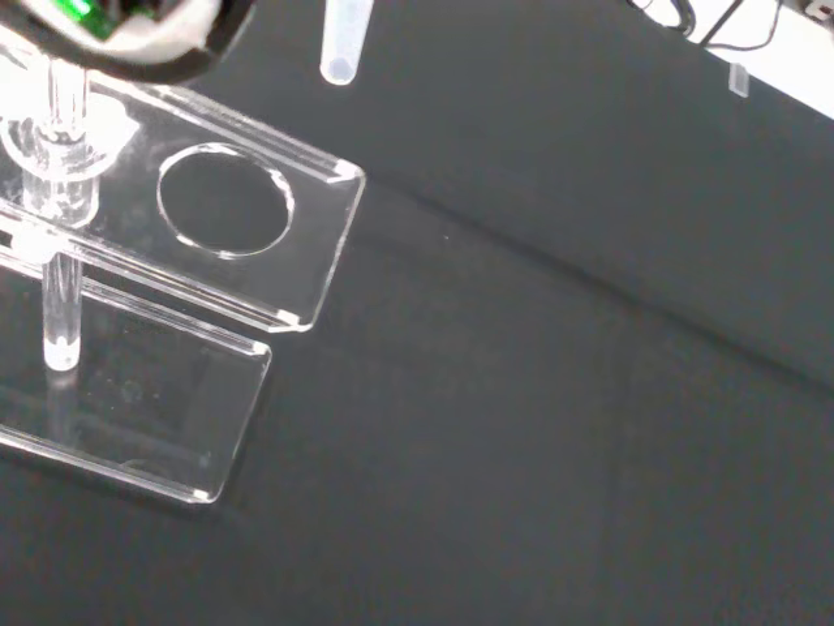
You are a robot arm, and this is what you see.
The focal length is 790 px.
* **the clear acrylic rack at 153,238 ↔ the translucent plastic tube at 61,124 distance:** 1.8 inches
